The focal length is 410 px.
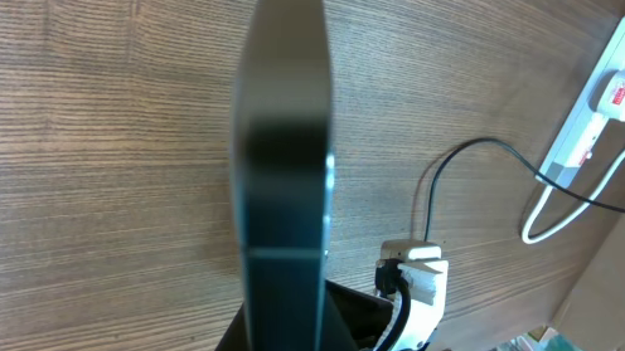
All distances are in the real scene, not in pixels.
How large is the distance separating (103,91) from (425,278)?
8.84 inches

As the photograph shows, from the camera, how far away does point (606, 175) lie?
0.654m

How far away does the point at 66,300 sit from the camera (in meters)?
0.250

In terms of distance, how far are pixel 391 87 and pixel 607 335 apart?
0.840m

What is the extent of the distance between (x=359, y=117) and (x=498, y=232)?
33.4 cm

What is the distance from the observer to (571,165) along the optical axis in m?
0.511

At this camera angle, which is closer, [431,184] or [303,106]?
[303,106]

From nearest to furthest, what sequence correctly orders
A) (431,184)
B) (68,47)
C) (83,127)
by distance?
(68,47) < (83,127) < (431,184)

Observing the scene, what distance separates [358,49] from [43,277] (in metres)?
0.247

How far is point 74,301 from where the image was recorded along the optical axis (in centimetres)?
25.4

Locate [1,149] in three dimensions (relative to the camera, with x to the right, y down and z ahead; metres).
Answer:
(-0.153, -0.013, 0.191)

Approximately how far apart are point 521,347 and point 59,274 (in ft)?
8.984

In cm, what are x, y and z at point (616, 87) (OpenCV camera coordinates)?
(32.7, -9.5, 45.1)

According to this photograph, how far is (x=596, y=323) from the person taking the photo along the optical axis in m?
0.860

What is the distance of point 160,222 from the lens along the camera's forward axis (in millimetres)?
261

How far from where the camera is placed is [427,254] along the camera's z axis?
0.285 m

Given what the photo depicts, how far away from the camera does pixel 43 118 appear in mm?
196

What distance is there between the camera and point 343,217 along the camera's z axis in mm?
359

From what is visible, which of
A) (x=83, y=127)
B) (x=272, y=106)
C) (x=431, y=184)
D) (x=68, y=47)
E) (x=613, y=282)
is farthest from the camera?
(x=613, y=282)

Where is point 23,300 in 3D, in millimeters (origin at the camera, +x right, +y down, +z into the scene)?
(-173, 75, 234)

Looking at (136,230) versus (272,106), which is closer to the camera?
(272,106)

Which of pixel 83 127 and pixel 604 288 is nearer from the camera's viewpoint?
pixel 83 127

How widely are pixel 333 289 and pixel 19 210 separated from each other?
243 mm
